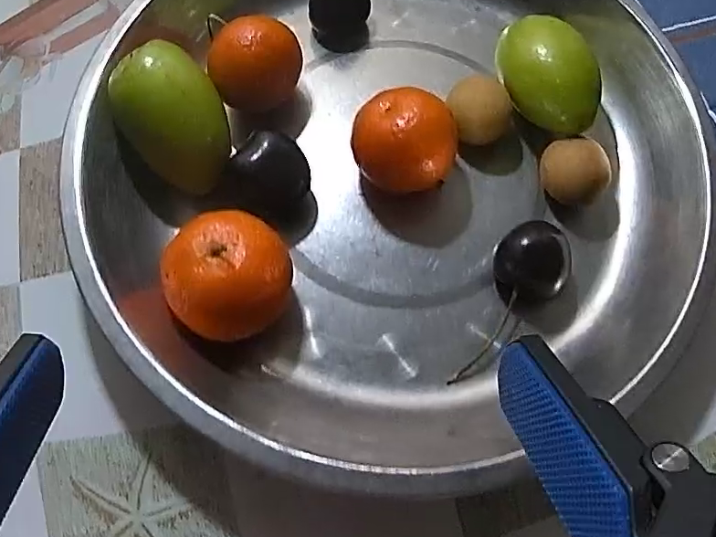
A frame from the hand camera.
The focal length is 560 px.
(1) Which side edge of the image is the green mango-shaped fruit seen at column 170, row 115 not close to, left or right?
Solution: Right.
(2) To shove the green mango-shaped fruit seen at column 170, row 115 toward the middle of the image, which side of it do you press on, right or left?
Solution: Left.
